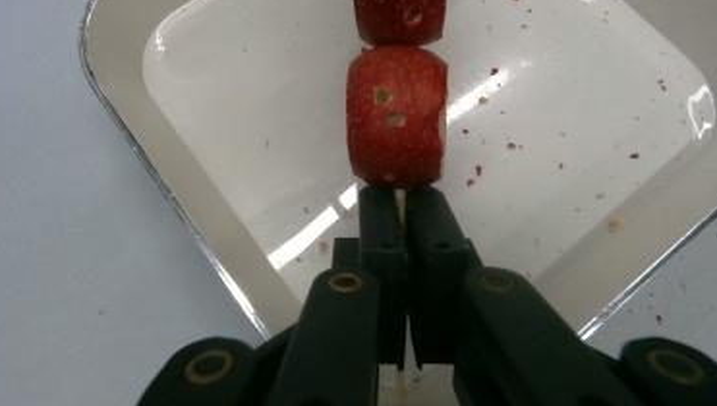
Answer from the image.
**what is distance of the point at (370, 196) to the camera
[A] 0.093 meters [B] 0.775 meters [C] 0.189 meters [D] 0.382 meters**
A

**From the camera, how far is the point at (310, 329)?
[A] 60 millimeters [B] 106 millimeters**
A

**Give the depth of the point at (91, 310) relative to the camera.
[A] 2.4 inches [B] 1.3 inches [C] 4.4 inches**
C

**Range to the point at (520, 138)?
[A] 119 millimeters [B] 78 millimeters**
A

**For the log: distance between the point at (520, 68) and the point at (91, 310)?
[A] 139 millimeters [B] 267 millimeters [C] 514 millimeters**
A

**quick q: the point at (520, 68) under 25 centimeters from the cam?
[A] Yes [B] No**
A

